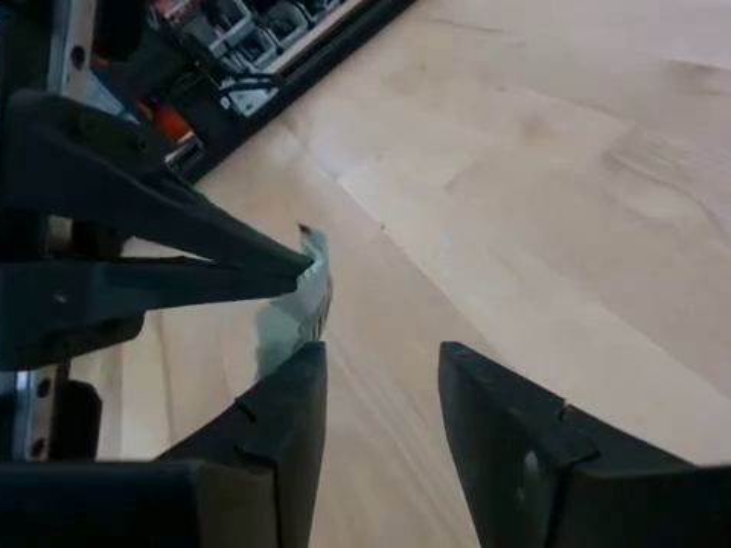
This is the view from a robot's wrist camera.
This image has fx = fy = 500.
From this vantage point, how far off is point [692, 67]?
=> 28.0 cm
From this vantage point, how far off is point [454, 387]?
=> 9.5 cm
From this vantage point, how far off is point [520, 474]?
=> 7.1 cm
From this vantage point, how far off is point [143, 370]?
=> 37.4 cm
From this vantage point, how far off is point [70, 317]?
=> 12.4 cm
From this vantage point, how far off is point [181, 239]?
=> 12.5 cm
